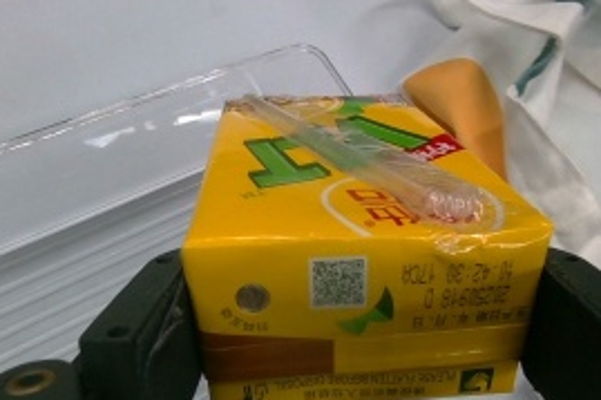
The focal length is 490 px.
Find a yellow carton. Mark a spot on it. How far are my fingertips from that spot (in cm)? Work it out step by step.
Where the fingertips would meet: pixel (359, 273), depth ≈ 11.2 cm
Yellow carton: pixel (345, 291), depth ≈ 8.2 cm
Forward = object depth − fingertip depth = 8.2 − 11.2 = -3.0 cm
Right of the fingertips ≈ -0.5 cm
Down from the fingertips ≈ 0.1 cm
Straight-line distance = √(forward² + right² + down²) = √((-3.0)² + (-0.5)² + 0.1²) = 3.0 cm
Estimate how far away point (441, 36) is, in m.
0.363
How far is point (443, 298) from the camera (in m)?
0.084
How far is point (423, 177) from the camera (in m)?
0.095
